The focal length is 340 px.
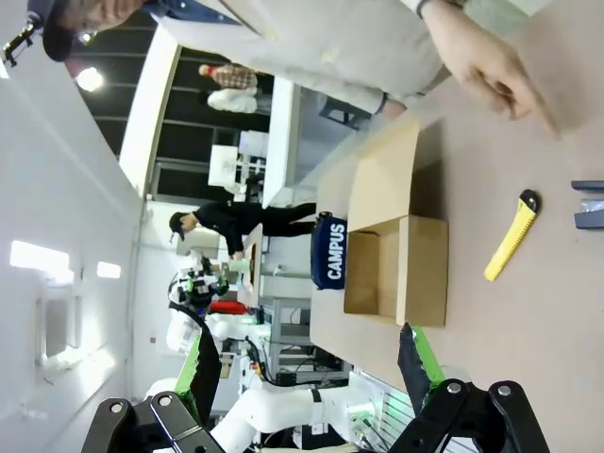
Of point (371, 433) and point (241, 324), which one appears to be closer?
point (371, 433)

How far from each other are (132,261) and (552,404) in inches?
236.41

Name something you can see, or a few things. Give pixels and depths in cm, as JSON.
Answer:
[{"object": "box", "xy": [425, 270], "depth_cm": 53.5}]

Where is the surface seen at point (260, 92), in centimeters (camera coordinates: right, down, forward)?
(-73.9, -254.5, 578.4)

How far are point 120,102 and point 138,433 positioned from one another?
6950 millimetres

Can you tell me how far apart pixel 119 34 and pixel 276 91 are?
5849 millimetres

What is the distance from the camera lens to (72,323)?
9.213 ft

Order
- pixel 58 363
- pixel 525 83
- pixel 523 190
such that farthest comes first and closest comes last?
pixel 58 363, pixel 523 190, pixel 525 83

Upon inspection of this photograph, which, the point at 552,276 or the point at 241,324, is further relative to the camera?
the point at 241,324

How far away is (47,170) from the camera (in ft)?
7.014

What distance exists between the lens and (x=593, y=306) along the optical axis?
10.99 inches

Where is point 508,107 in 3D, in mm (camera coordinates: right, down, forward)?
(242, -150, 334)

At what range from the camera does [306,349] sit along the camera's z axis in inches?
106.15

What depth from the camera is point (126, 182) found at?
4.561 metres

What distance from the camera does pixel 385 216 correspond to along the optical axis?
0.608 metres

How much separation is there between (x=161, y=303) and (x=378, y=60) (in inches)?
227.19

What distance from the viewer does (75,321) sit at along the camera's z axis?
291.9 cm

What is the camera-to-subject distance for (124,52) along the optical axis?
5.696 metres
